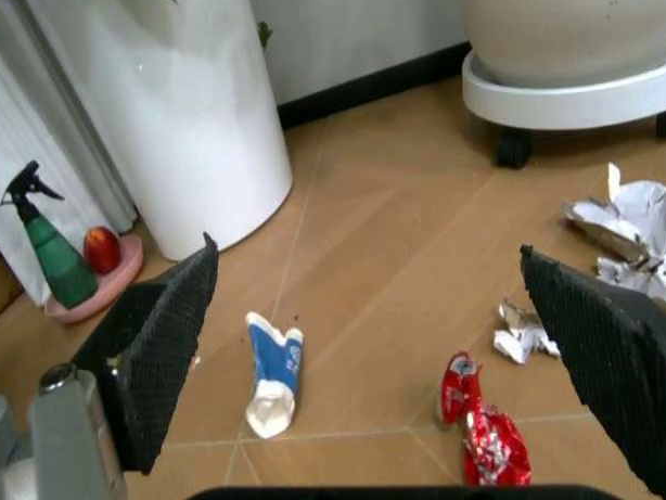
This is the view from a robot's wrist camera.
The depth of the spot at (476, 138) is 72 centimeters.
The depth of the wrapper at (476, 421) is 31 centimeters.
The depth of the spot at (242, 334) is 54 centimeters.
